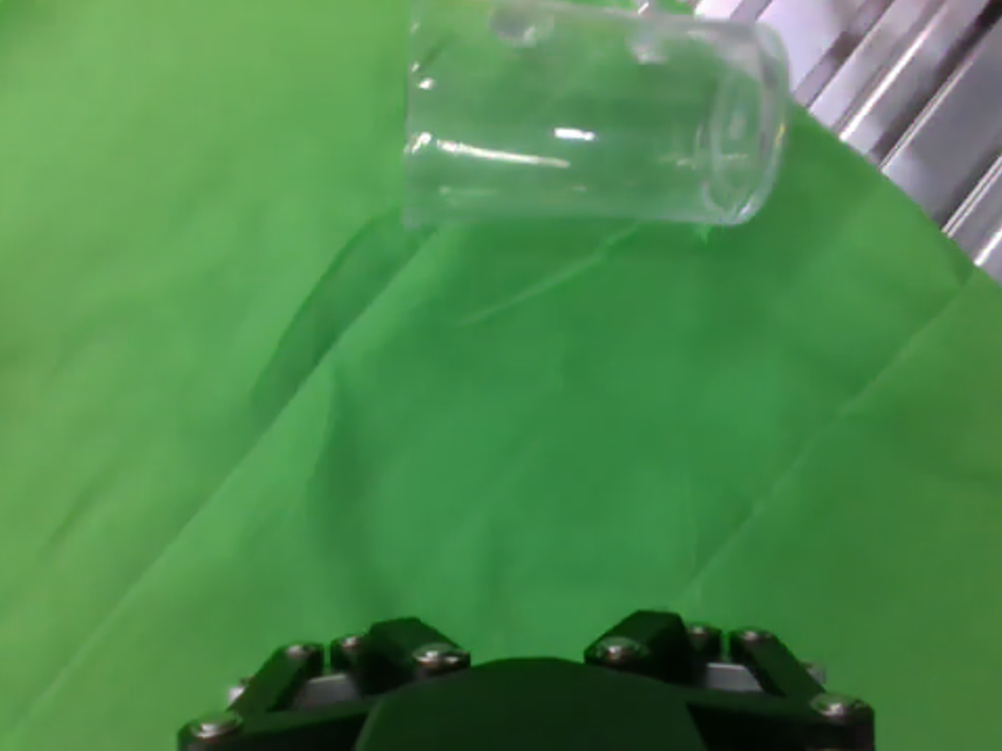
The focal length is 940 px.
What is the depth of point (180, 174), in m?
0.35
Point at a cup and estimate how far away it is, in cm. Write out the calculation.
Pixel: (595, 111)
Endpoints: (408, 111), (785, 111)
Size in the image = 785 - 408 = 377 px
Physical size ≈ 14.3 cm
Depth = focal length * physical size / size in the image = 940 * 14.3 / 377 = 35.7 cm
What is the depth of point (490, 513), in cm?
38.0
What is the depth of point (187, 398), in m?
0.36
